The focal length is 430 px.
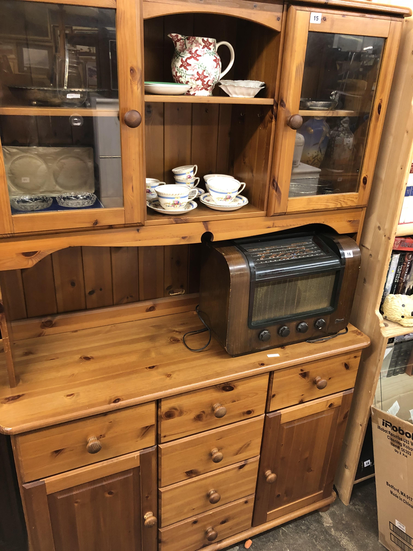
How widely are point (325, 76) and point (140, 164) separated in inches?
24.0

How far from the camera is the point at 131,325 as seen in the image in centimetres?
151

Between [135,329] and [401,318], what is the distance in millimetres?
952

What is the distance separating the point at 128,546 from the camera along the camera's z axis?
1346 millimetres

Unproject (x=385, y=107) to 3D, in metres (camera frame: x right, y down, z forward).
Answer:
(0.56, -0.52, 1.34)

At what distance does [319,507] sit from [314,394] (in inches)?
21.8

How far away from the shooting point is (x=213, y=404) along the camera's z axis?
50.9 inches

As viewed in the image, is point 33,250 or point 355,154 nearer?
point 33,250

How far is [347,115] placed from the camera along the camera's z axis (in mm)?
1335

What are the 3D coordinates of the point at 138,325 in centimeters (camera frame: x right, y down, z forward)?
(-24, 17, 151)

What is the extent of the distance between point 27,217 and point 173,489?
92 centimetres

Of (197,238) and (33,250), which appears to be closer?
(33,250)

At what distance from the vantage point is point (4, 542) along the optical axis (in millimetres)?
1376

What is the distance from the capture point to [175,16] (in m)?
1.27

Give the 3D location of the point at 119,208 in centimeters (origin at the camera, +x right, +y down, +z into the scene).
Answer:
(-22, -17, 111)

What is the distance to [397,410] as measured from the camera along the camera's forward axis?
67.3 inches

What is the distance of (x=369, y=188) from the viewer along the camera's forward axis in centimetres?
144

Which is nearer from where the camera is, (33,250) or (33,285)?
(33,250)

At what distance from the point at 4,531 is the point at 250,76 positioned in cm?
161

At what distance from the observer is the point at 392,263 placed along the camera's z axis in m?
1.57

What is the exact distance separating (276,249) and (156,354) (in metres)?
0.51
